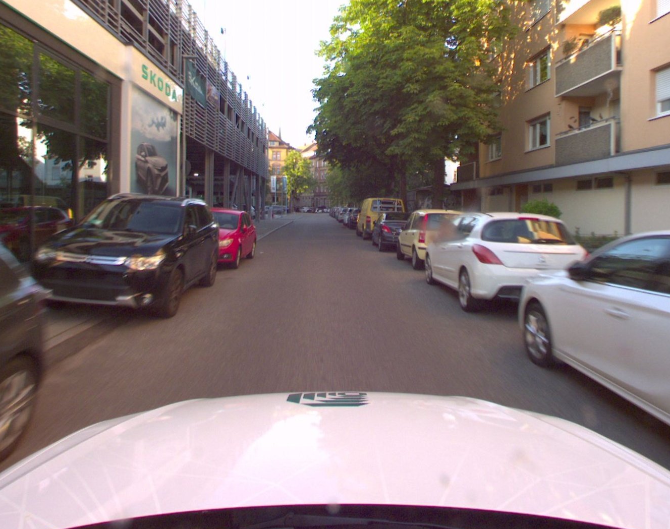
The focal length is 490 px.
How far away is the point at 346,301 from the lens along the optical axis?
25.7ft

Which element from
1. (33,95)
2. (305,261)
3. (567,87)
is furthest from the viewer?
(567,87)

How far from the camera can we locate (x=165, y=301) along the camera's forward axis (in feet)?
21.6

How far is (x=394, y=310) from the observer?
7.25 m

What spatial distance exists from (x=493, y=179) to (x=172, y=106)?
52.5 ft

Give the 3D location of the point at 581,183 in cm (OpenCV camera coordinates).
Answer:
(904, -299, 1800)

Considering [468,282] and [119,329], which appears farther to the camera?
[468,282]

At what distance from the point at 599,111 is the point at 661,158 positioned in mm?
6728

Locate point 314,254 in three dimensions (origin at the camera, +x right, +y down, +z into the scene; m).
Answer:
(-0.65, -0.33, 15.16)

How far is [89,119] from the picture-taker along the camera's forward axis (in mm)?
25833

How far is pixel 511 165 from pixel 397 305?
62.4 ft

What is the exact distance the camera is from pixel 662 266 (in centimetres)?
346

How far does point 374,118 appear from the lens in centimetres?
2207

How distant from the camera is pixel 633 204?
14951mm

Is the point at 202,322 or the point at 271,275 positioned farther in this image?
the point at 271,275

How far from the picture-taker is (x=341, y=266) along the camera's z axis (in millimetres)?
12379

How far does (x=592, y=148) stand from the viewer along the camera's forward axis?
16.3 meters

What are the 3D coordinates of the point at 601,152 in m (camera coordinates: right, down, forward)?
(8.59, -3.61, 15.77)

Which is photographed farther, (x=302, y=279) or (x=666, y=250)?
(x=302, y=279)

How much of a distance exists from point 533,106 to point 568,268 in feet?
64.0

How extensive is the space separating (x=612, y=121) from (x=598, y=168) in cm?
362

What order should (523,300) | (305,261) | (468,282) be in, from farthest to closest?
(305,261), (468,282), (523,300)

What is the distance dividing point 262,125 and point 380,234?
31.3 metres
